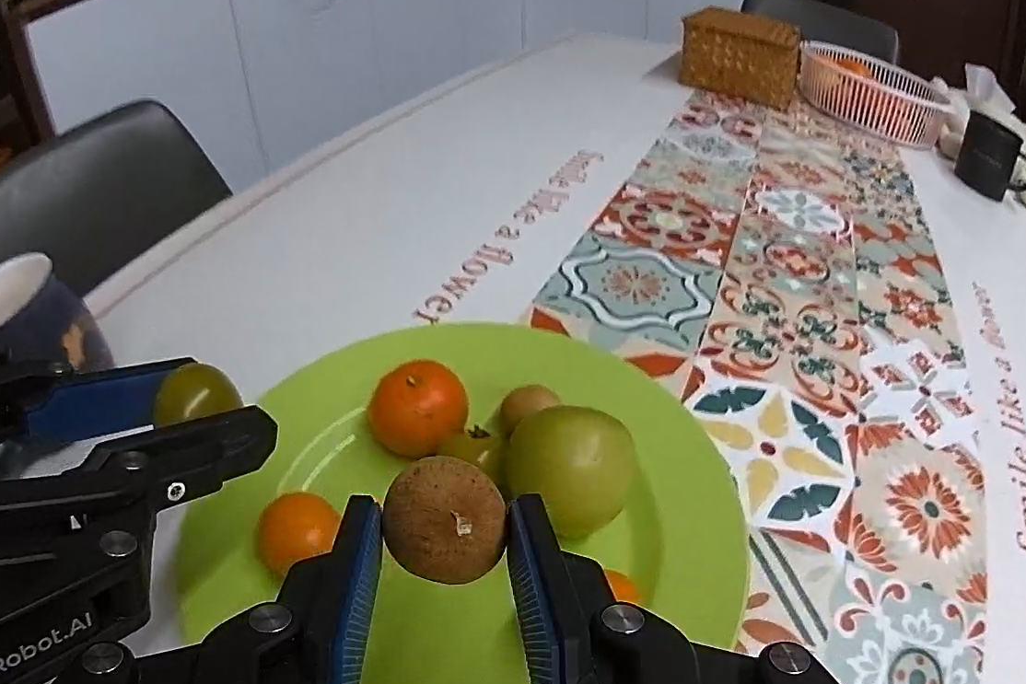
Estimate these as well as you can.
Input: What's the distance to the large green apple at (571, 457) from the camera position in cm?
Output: About 19.0 cm
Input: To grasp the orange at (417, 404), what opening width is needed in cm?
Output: About 4.1 cm
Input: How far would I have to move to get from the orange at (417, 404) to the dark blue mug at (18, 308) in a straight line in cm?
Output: About 20.2 cm
